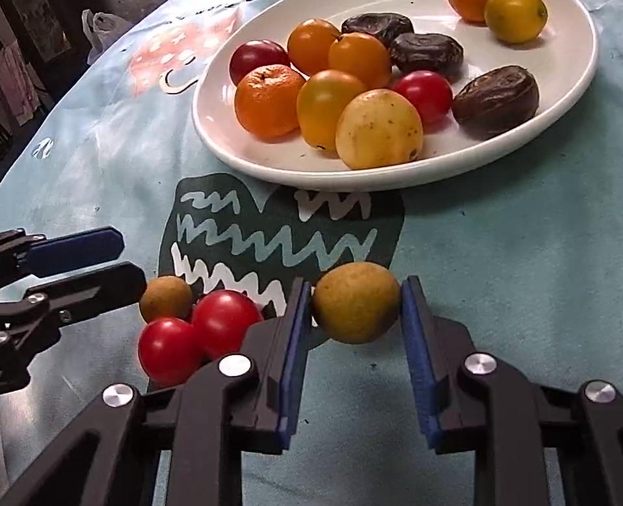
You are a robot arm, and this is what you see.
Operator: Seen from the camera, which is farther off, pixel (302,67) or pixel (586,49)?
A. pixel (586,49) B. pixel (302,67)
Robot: B.
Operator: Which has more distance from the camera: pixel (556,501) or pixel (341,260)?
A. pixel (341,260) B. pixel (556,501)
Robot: A.
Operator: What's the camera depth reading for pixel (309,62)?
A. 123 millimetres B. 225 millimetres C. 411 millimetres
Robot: B.
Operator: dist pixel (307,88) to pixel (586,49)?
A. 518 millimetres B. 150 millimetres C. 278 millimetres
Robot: B.
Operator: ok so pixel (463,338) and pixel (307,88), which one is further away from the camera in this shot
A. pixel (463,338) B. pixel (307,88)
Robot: B.
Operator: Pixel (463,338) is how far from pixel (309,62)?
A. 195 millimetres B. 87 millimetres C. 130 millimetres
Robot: A.
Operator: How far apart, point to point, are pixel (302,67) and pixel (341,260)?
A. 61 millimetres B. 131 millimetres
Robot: B.
